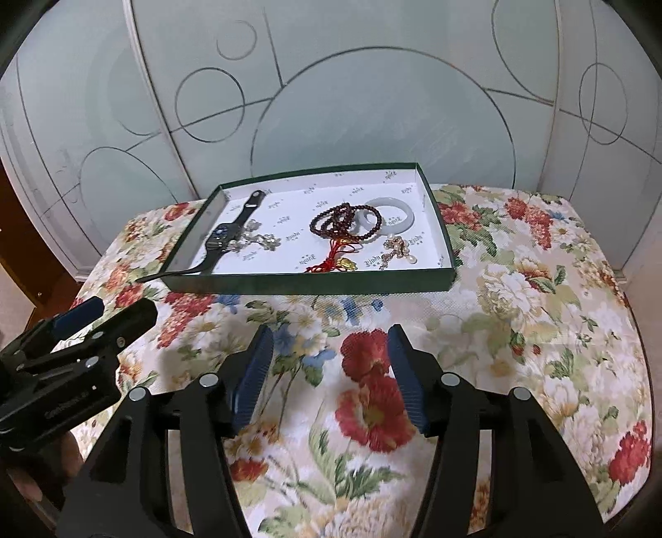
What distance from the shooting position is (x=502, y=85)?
0.248 metres

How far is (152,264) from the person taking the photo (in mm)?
337

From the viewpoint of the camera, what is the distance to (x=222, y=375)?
7.9 cm

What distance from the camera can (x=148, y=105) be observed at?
1.078ft

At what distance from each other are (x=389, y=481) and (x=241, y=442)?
0.386ft

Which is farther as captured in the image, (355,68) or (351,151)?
(351,151)

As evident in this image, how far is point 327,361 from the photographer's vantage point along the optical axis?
0.668 feet

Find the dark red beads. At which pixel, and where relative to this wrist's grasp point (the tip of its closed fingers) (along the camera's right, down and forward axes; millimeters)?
[339,223], offset (9, -88, 168)

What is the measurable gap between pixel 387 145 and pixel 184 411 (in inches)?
16.52

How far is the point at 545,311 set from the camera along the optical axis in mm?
190

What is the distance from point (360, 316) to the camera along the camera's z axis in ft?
0.751

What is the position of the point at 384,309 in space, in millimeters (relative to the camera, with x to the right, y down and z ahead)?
(50, 39, 229)

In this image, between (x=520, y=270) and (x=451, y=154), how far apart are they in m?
0.233

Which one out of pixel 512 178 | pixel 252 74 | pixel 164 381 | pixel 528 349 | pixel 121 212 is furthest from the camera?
pixel 121 212

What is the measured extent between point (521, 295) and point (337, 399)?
209 mm

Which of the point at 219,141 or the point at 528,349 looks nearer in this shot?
the point at 528,349

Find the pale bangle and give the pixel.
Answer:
(389, 215)

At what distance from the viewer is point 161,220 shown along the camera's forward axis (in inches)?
17.11

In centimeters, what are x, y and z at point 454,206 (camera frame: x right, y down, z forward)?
(17.2, -8.5, 31.9)
